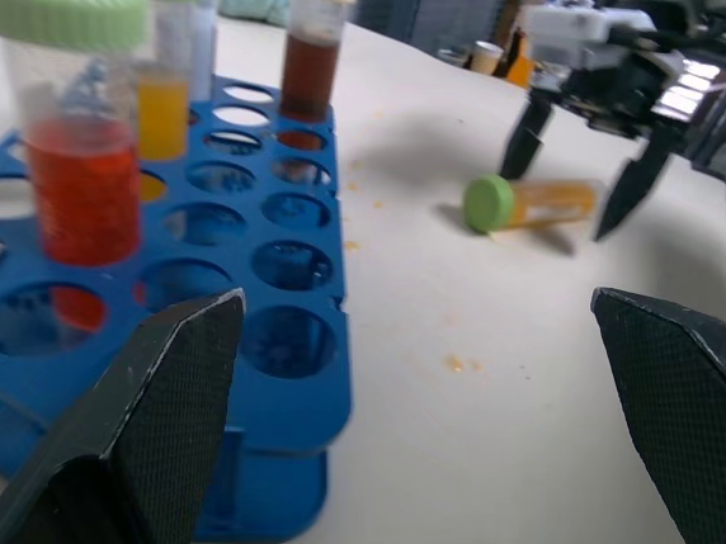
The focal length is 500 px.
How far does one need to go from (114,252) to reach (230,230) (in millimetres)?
46

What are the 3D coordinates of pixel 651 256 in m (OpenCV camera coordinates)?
(0.199, -0.010, 0.338)

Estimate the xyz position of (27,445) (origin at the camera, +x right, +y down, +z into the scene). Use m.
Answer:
(-0.094, 0.049, 0.140)

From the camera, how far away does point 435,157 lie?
1.247ft

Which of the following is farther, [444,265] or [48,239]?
[444,265]

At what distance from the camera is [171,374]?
69 millimetres

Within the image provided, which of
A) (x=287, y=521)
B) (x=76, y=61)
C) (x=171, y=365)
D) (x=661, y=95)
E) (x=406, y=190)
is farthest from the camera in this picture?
(x=406, y=190)

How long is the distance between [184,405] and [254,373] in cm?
5.8

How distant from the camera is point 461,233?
0.994 ft

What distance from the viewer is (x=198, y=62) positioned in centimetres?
25.2

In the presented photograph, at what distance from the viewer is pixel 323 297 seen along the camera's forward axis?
0.521ft

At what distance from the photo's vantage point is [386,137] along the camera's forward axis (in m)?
0.388

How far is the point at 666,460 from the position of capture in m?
0.076

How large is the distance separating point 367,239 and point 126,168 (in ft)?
0.500

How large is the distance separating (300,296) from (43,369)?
0.227 feet

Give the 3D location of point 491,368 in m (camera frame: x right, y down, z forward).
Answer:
(0.056, 0.042, 0.216)

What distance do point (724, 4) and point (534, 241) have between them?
0.517ft

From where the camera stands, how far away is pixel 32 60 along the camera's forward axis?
4.41 inches

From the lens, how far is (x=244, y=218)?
0.184 meters

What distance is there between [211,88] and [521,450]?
23.3 centimetres

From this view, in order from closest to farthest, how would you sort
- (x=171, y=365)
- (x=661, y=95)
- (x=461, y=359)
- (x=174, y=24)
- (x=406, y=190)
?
(x=171, y=365)
(x=174, y=24)
(x=461, y=359)
(x=661, y=95)
(x=406, y=190)

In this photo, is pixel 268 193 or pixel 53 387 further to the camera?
pixel 268 193

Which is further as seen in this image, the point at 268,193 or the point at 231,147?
the point at 231,147
